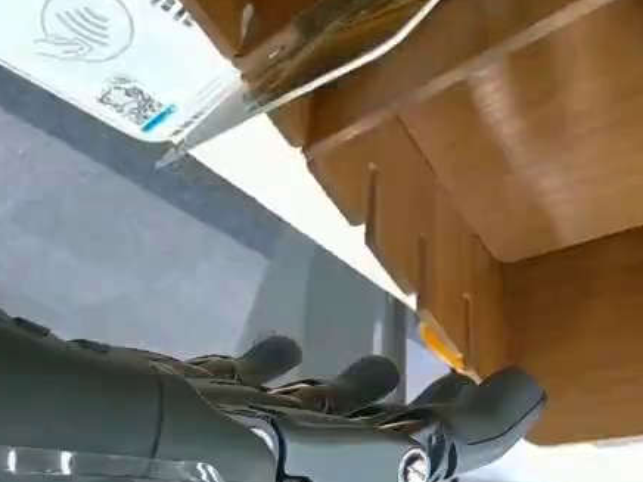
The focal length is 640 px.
the point at (624, 224) observed depth - 0.189 metres
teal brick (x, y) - No teal brick in this image
box wall in frame - Y
